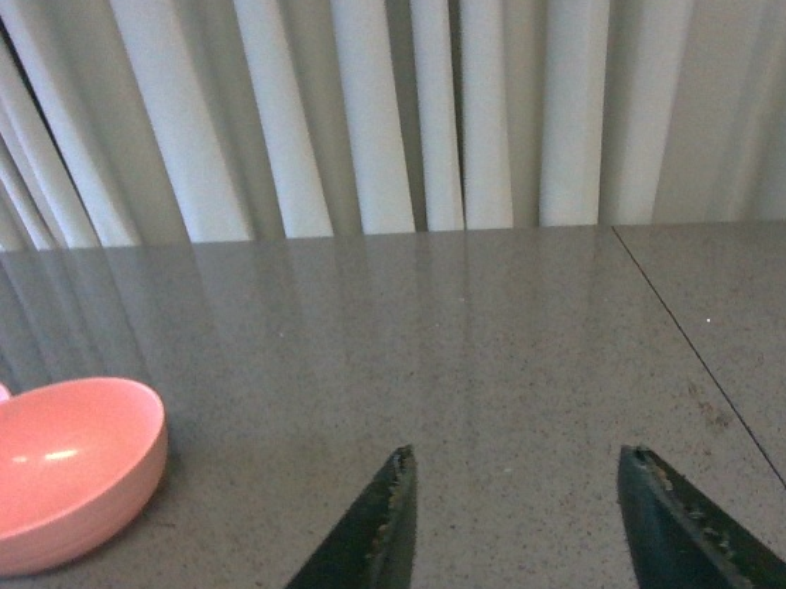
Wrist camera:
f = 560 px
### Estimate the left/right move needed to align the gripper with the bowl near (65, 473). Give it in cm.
26.2 centimetres to the left.

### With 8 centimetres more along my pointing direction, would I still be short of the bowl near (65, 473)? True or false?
True.

